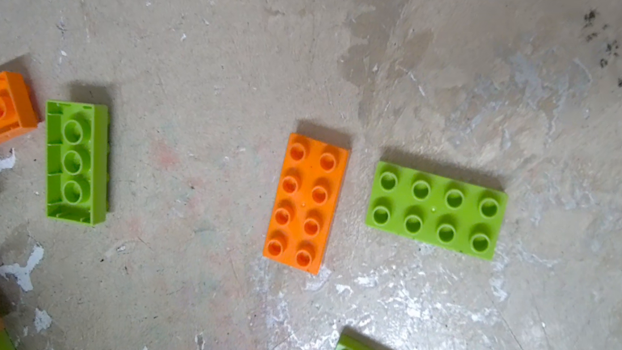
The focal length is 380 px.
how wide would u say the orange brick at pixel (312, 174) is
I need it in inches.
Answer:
about 1.2 in
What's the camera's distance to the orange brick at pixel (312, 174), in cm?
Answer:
about 19.6 cm
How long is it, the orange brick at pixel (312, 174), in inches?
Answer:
about 2.5 in
